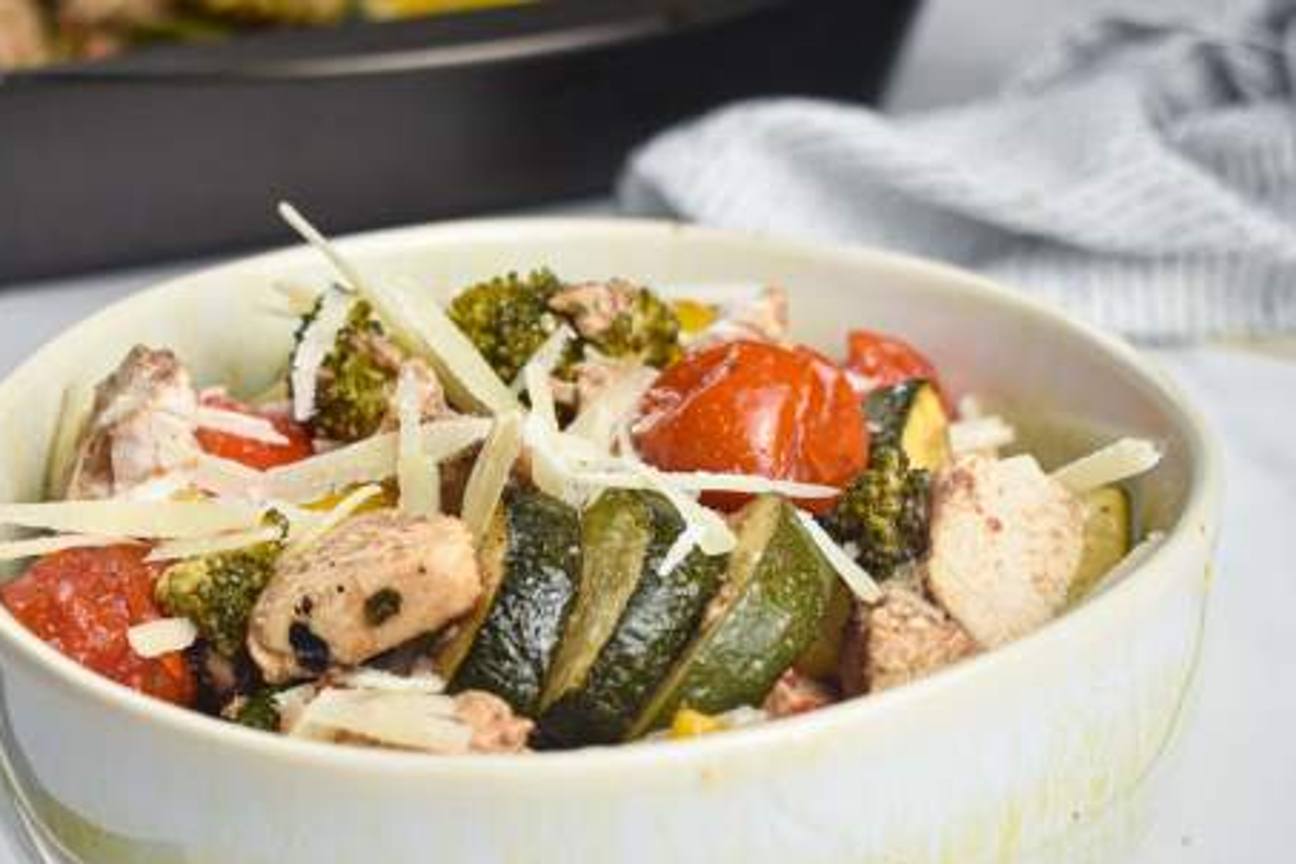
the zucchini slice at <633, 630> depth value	36.6 cm
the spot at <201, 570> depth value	37.8 cm
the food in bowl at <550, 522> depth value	37.6 cm
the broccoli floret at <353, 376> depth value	40.4 cm
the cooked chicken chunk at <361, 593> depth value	36.3 cm
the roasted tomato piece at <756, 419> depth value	39.8 cm
